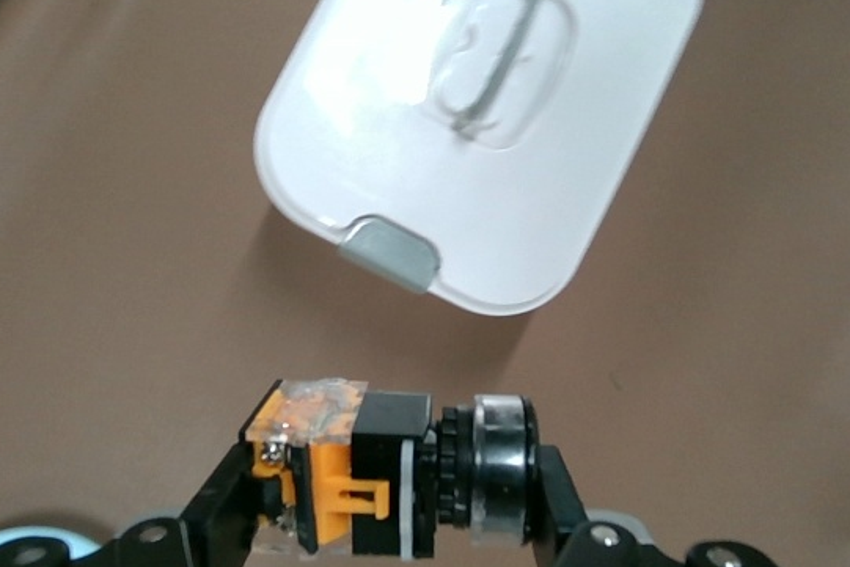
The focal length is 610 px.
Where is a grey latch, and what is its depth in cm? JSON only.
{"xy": [376, 244], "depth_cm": 40.0}
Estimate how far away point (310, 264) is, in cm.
54.9
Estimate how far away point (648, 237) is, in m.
0.591
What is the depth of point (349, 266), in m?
0.553
